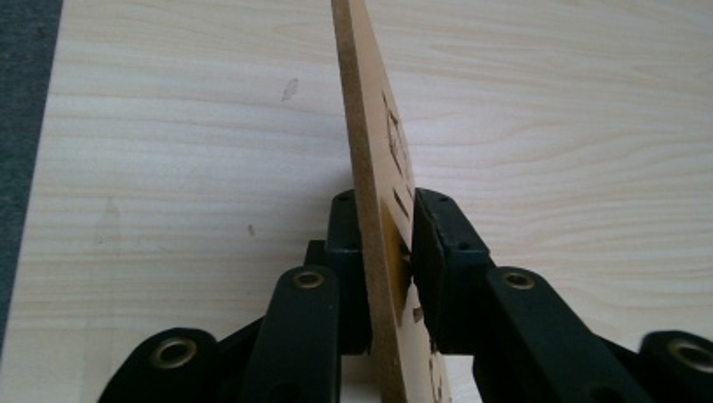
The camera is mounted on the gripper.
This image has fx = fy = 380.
What depth does the camera see the point at (104, 261) at, in mm? 161
depth from camera for the point at (691, 93)
Give it in mm. 310
Where along the depth axis is the point at (596, 275), counting from the camera, in mm? 229
How far into the scene is the point at (584, 95), counting from the camera, in mm? 273
I'd like the distance from the camera to the point at (165, 69). Give it in mm. 193
Using depth, how far is the point at (195, 49) from the point at (691, 93), in mm? 377
Depth reading at the point at (49, 251), in mm? 157
